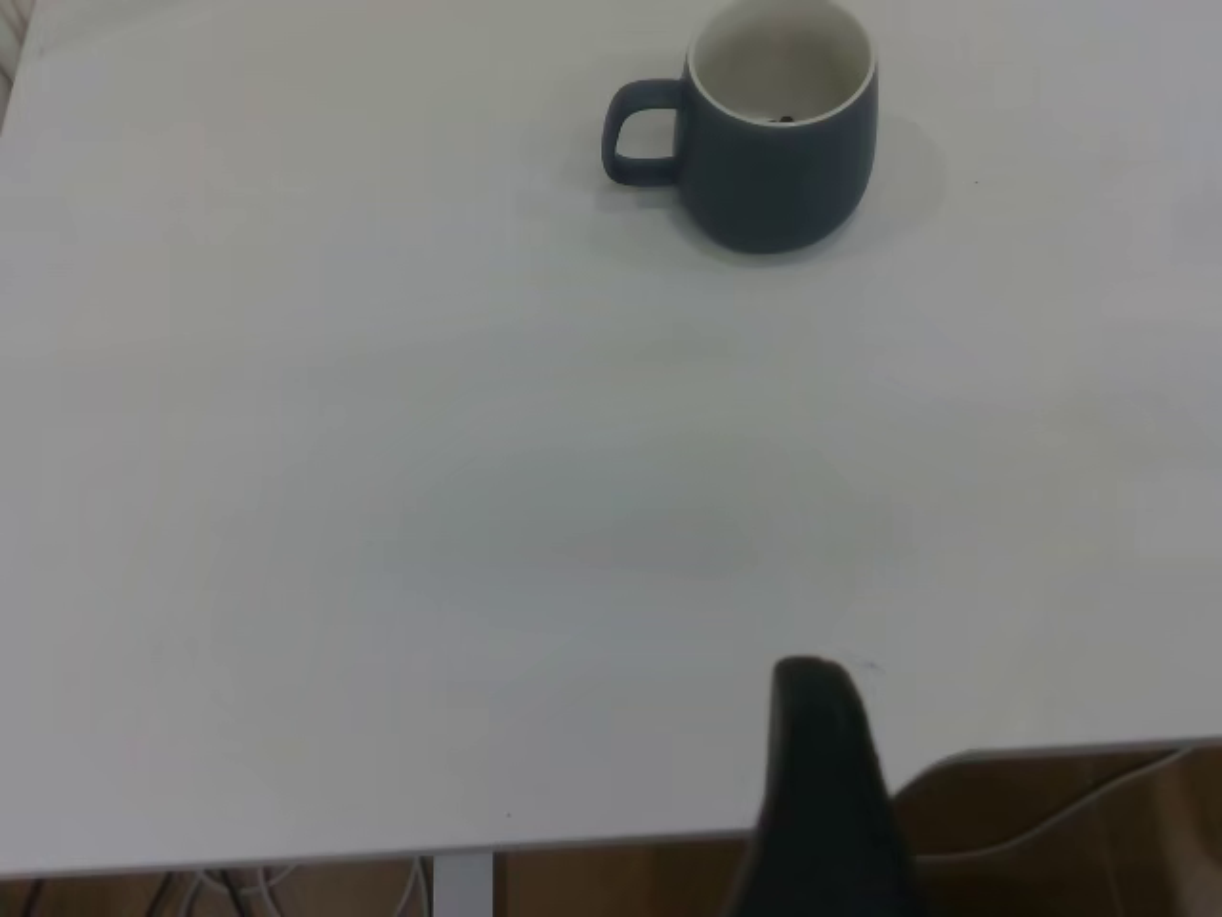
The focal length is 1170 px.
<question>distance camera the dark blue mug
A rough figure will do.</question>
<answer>56 cm</answer>
